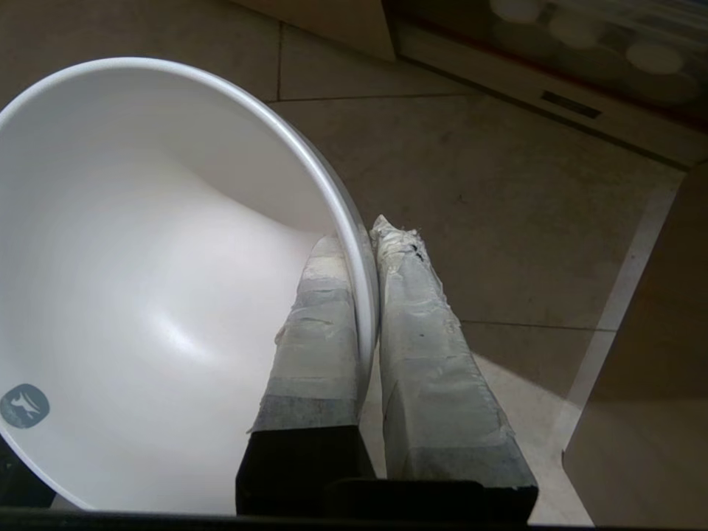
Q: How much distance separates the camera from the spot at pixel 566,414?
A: 69.2cm
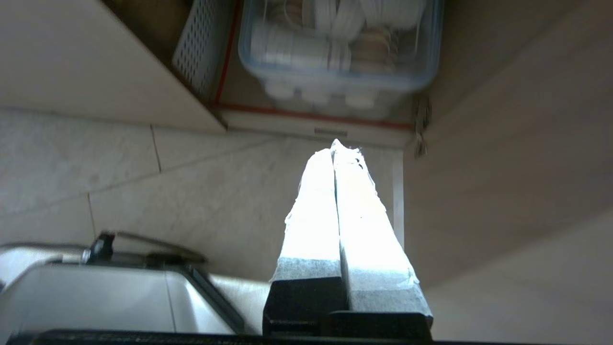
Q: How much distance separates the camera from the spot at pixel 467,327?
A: 38.3cm
